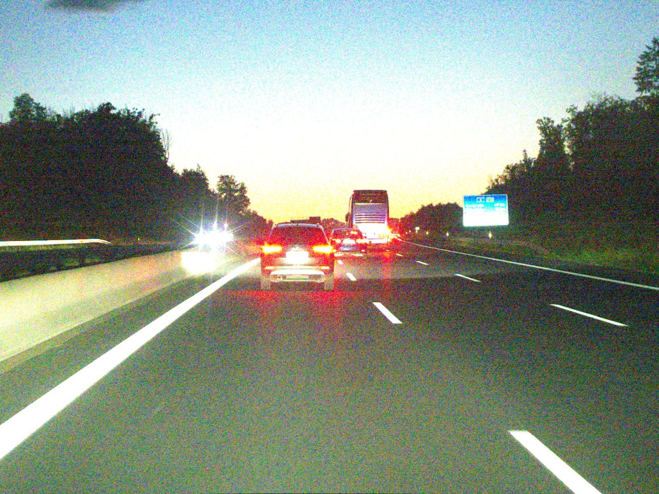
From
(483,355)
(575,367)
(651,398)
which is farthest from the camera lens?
(483,355)

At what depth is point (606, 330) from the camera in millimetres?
21558

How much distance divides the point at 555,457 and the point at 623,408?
2.91 m

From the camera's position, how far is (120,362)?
1571 centimetres

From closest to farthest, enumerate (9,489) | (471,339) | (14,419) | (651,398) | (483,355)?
(9,489), (14,419), (651,398), (483,355), (471,339)

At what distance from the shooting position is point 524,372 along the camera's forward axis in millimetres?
15226

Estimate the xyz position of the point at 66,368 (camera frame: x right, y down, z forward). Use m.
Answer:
(-2.83, 1.30, 15.12)

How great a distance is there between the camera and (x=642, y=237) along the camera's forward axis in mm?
66348

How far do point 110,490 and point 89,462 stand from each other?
39.6 inches

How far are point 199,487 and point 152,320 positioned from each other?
14.4 metres

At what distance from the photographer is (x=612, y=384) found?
46.4ft

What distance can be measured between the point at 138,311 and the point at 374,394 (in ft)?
41.0

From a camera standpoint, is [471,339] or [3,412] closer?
[3,412]

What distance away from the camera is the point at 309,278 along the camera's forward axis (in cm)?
3145

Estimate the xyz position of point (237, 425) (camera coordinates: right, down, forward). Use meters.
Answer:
(-0.71, 1.37, 10.89)

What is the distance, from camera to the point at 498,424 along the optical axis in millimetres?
11132

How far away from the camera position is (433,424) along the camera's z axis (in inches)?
441

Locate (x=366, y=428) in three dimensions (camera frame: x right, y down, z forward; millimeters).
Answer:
(283, 1386, 10839)

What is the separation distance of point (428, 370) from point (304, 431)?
15.4 feet

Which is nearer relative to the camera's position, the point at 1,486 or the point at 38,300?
the point at 1,486

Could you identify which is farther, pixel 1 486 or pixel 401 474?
pixel 401 474

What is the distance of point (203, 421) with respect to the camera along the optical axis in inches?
438

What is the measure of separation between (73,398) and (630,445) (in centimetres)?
498
